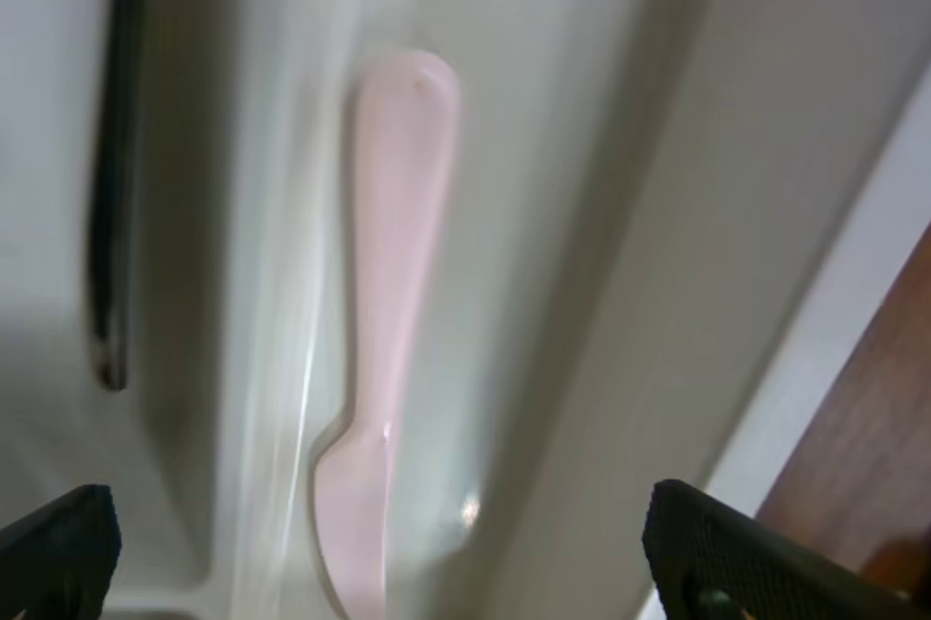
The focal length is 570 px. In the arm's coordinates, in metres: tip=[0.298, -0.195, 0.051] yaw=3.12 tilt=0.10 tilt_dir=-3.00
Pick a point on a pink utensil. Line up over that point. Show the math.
Pink utensil: pixel (409, 105)
Where the gripper would land: (360, 352)
Error right in the image ≈ 0.011 m
Error up in the image ≈ 0.060 m
Image right, in the arm's axes = (cos(yaw), sin(yaw)) = (cos(3.12), sin(3.12)) = (-1.000, 0.022)
Image up, in the arm's axes = (-sin(yaw), cos(yaw)) = (-0.022, -1.000)
Move = error right × image right + error up × image up = 0.011 × (-1.000, 0.022) + 0.060 × (-0.022, -1.000) = (-0.012, -0.060) m
Target = tip + move = (0.298, -0.195) + (-0.012, -0.060) = (0.286, -0.255) m
Length of the move = √((-0.012)² + (-0.060)²) = 0.061 m
Lined up before the move (within 0.02 m)? 0.061 ≥ 0.02, so no
